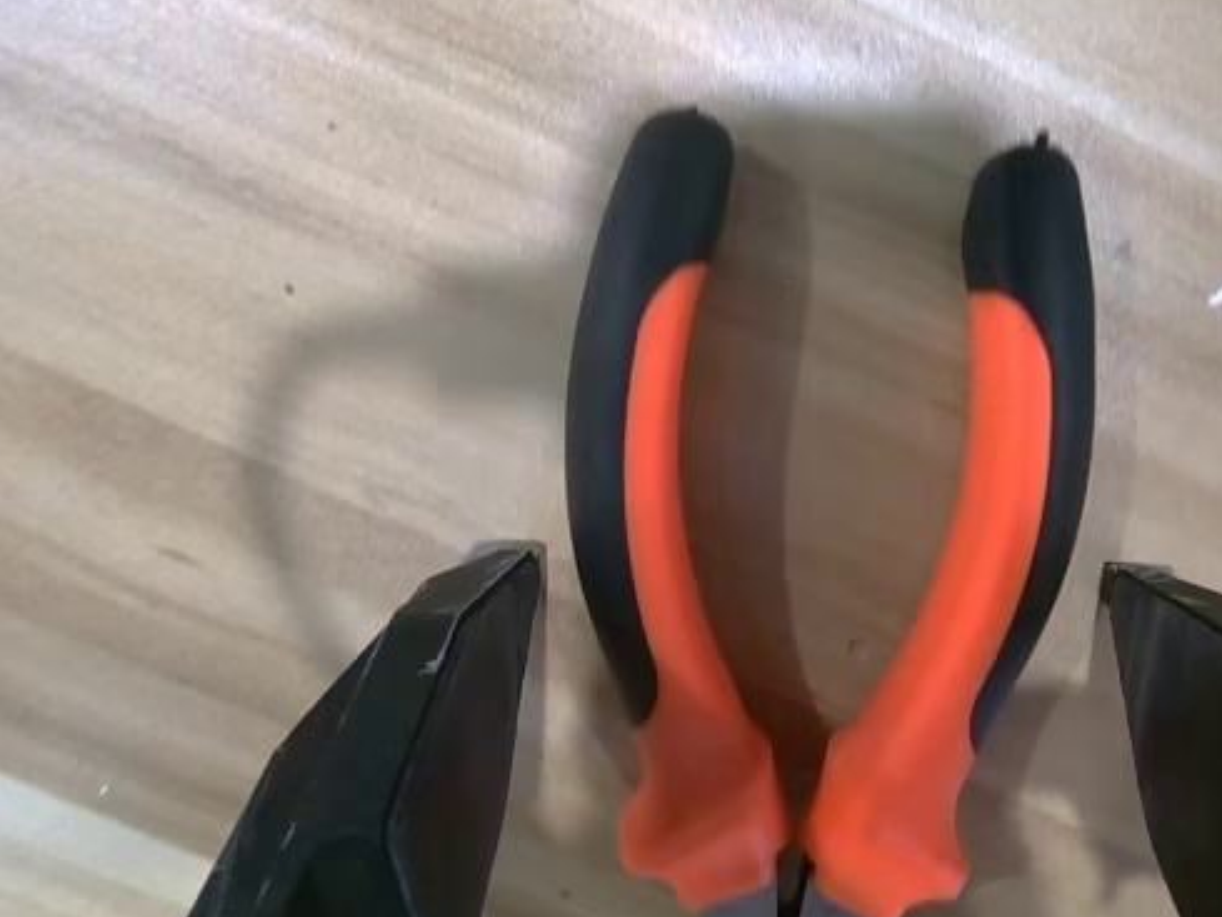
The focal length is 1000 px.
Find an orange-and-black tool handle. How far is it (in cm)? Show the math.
Location: (703, 815)
Opposite edges: (634, 140), (696, 907)
Apparent size = √((696 − 634)² + (907 − 140)²) = 770 px
Actual size ≈ 8.7 cm
Distance = focal length × actual size / apparent size = 1000 × 8.7 / 770 = 11.3 cm
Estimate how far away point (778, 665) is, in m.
0.13
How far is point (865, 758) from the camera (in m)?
0.11
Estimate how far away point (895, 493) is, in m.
0.12
